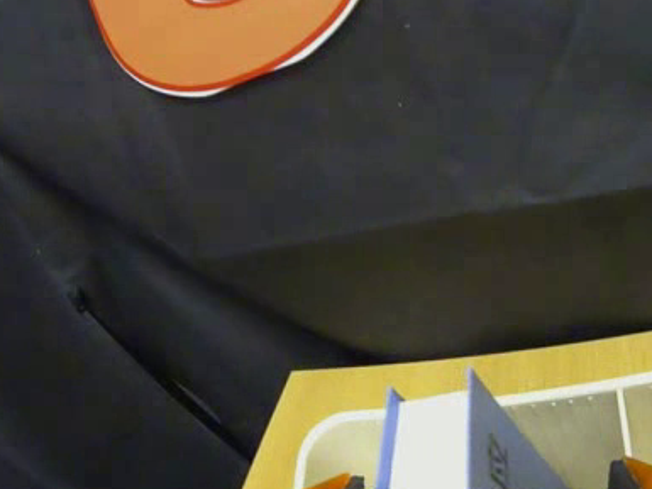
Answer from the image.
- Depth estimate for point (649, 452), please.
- 8.5 inches
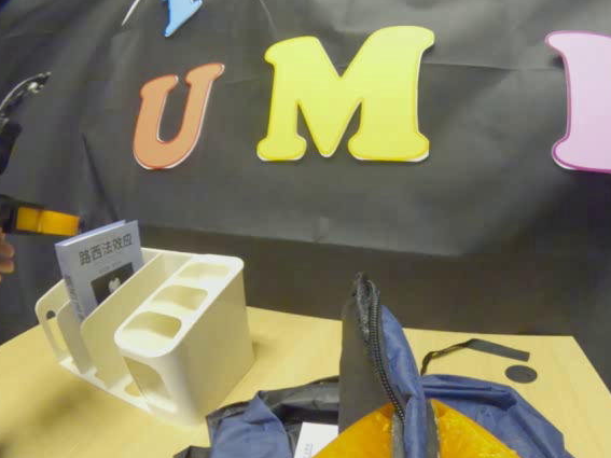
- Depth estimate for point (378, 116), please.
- 24.0 inches
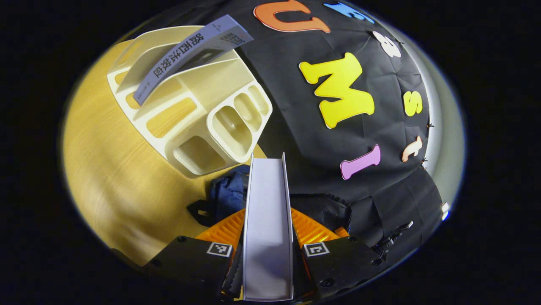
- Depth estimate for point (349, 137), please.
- 22.0 inches
